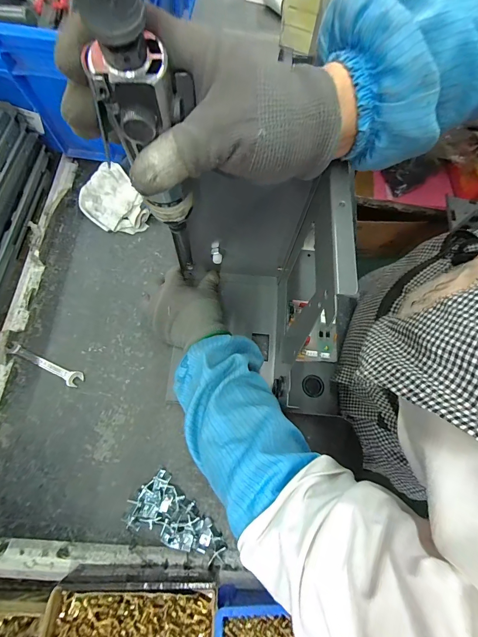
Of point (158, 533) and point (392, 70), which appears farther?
point (158, 533)

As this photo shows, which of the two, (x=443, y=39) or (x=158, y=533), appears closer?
(x=443, y=39)

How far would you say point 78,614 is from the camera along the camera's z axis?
32.5 cm

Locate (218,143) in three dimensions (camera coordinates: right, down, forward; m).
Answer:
(-0.011, -0.096, 0.166)

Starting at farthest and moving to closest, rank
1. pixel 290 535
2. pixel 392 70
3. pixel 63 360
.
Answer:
1. pixel 63 360
2. pixel 290 535
3. pixel 392 70

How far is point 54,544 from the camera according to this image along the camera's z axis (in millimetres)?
365

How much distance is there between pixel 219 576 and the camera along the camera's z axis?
13.95 inches

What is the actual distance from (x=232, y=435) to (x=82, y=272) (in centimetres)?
36.2

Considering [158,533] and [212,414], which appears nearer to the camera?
[212,414]

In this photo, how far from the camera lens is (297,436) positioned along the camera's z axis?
1.011ft

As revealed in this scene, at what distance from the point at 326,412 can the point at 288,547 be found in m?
0.221

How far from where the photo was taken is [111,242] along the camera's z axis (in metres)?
0.502

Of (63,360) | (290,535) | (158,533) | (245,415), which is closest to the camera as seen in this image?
(290,535)

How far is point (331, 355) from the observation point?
43.0 centimetres

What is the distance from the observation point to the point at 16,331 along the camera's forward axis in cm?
44.5

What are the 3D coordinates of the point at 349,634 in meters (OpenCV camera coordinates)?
(0.058, 0.165, 0.163)

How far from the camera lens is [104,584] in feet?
1.036

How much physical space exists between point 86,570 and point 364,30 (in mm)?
537

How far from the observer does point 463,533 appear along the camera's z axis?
15.0 cm

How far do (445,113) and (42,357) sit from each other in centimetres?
51.5

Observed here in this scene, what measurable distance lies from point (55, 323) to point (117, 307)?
90 millimetres

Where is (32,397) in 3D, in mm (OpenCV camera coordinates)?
(-281, 108, 417)

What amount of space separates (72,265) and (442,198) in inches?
46.67
